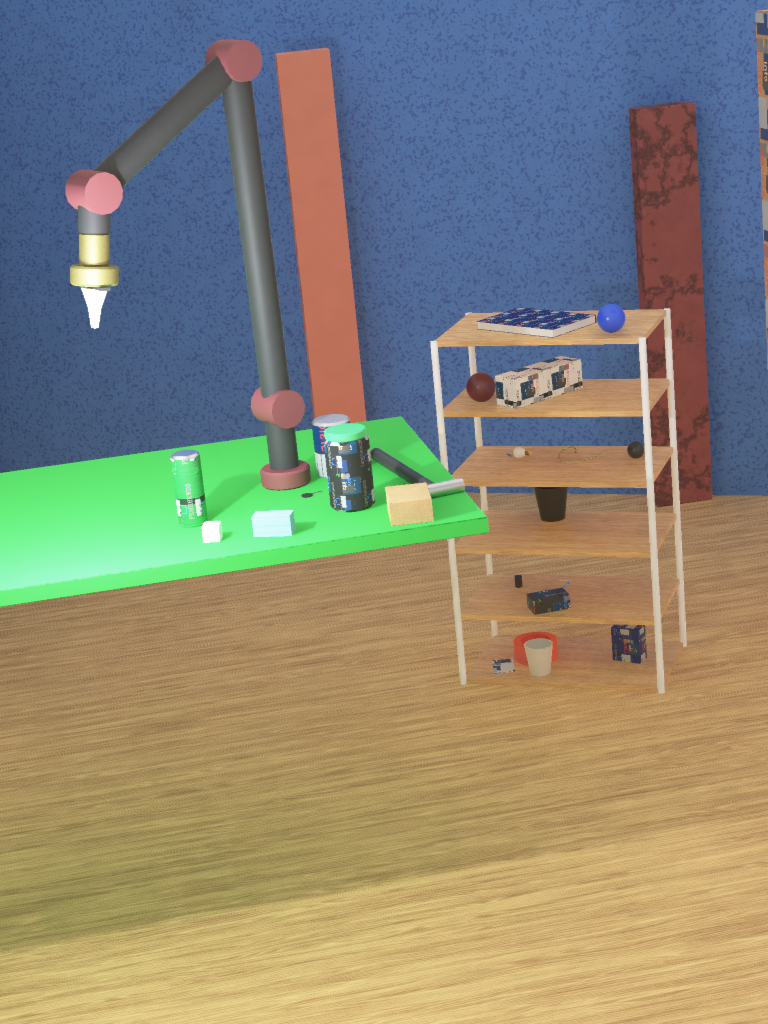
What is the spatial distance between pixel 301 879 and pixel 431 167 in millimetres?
2817

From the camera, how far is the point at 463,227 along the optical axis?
6170mm

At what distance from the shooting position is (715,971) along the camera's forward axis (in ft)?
11.648

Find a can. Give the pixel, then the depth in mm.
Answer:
[189,488], 3504 mm

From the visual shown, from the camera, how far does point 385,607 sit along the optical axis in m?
5.501

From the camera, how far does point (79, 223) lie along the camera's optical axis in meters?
3.394

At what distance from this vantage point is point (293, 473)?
12.098 ft

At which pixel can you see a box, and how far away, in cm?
(409, 504), 342.0 cm

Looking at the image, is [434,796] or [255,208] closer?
[255,208]

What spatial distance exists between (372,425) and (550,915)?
3.487ft

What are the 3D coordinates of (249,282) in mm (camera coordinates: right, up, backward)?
(-247, 422, -3600)

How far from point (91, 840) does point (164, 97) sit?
2921mm

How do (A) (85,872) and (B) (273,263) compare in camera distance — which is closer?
(B) (273,263)

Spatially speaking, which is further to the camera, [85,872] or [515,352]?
[515,352]

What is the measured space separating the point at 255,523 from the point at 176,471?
184 millimetres

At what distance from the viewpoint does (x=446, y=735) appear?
4639 mm

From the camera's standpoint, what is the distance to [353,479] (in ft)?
11.498

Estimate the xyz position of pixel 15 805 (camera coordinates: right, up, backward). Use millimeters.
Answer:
(-845, -673, -4493)

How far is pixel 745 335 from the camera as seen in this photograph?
5.992 meters
